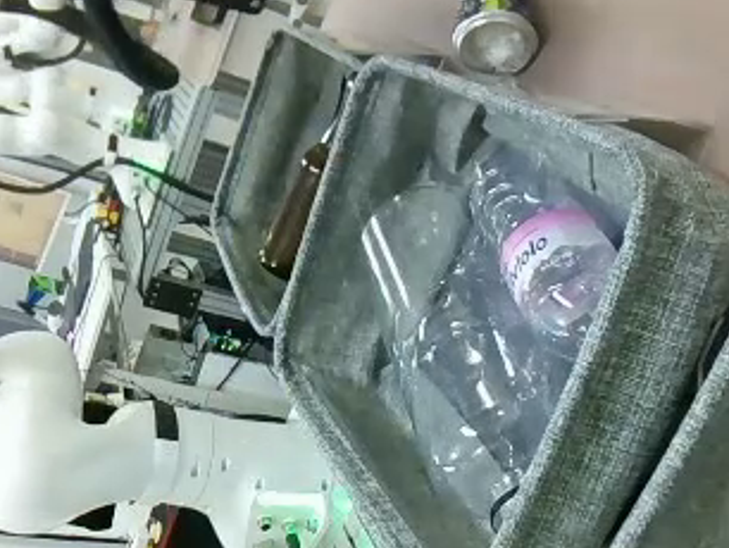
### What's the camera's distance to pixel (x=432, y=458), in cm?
51.6

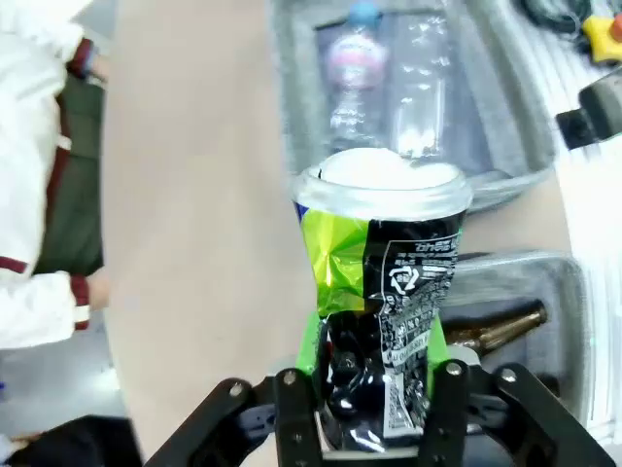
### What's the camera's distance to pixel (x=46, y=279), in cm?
40.3

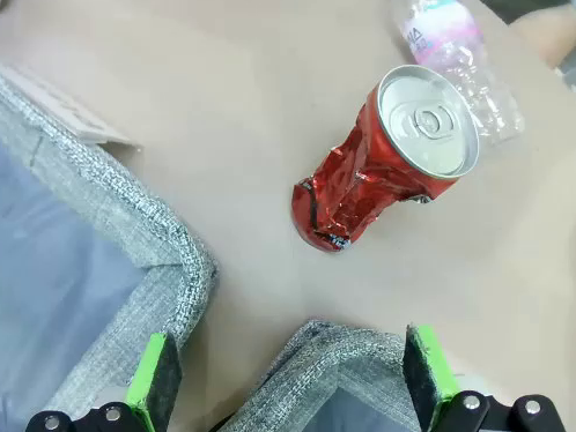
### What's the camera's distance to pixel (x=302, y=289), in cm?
25.8

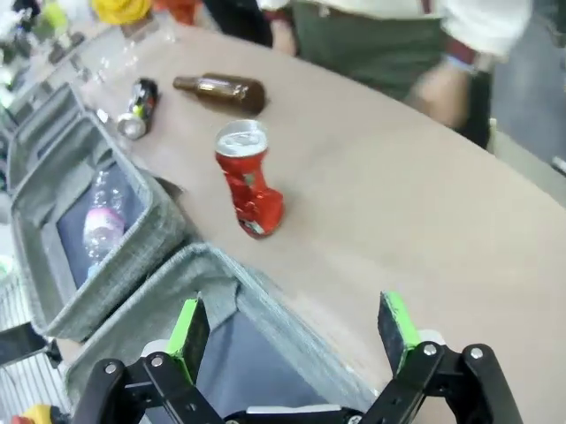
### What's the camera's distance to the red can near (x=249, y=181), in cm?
29.2

